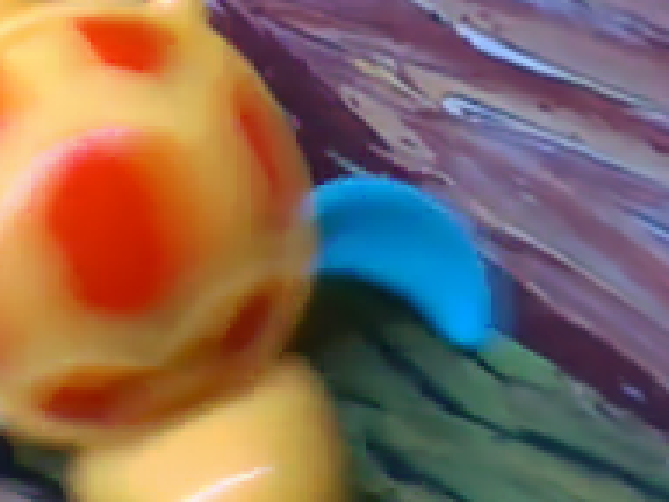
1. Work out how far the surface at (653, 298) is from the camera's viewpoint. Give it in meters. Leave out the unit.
0.287
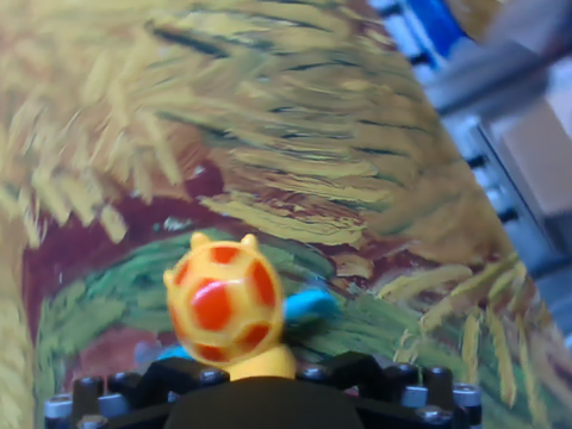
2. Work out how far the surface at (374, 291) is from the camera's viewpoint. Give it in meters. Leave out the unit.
0.341
